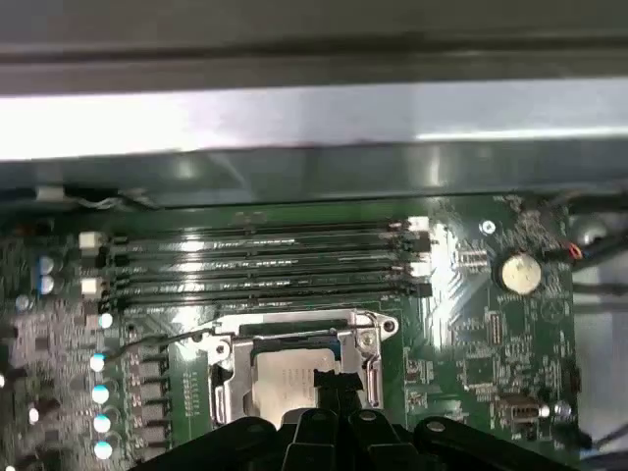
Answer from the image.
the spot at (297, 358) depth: 7.3 inches
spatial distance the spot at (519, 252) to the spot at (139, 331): 7.9 inches
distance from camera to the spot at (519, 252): 8.2 inches
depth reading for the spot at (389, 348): 7.7 inches
